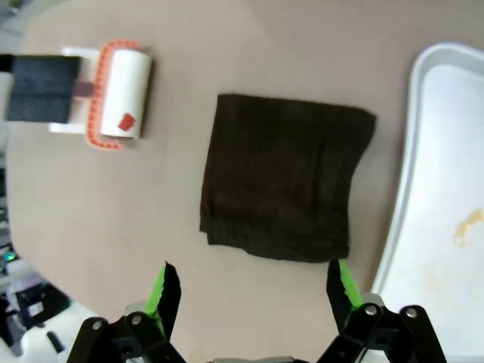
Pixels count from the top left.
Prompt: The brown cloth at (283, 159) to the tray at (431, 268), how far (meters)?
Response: 0.196m

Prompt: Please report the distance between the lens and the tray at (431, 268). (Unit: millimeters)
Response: 231mm

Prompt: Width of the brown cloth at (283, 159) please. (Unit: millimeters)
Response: 153mm

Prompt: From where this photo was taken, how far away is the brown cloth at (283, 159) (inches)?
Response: 10.6in

